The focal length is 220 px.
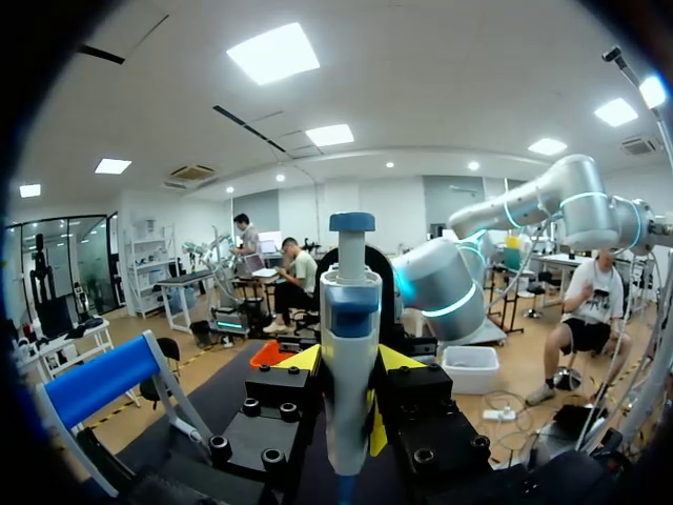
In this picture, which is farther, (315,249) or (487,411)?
(315,249)

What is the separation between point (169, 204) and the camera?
3.756 meters

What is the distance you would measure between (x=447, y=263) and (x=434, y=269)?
0.022 metres

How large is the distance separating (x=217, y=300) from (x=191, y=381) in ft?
9.761

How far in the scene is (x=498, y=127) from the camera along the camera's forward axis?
7.224ft

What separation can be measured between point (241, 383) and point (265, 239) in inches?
223.03

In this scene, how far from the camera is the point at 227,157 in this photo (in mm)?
2998

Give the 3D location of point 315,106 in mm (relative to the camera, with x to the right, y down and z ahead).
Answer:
(-342, -1736, 2029)

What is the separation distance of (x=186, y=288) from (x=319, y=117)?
3.903 metres

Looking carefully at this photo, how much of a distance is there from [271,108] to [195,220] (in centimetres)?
405.2

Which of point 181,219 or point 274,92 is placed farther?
point 181,219

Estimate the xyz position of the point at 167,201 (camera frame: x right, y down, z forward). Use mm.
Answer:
(-4028, -1380, 3686)

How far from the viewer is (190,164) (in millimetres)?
2812

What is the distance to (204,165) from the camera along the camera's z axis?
3.042 m

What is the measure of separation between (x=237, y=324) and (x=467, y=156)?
15.157 ft

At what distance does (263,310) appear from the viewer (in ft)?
9.676

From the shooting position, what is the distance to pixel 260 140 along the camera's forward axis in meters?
2.674

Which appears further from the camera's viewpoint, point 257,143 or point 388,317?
point 257,143

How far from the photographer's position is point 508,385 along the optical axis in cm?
120.7

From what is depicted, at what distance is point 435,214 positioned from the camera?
5073mm

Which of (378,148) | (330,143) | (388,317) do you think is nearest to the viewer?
(388,317)

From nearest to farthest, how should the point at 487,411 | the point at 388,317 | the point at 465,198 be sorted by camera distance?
the point at 388,317
the point at 487,411
the point at 465,198

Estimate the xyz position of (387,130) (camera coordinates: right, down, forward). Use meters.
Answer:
(0.591, -1.912, 2.800)
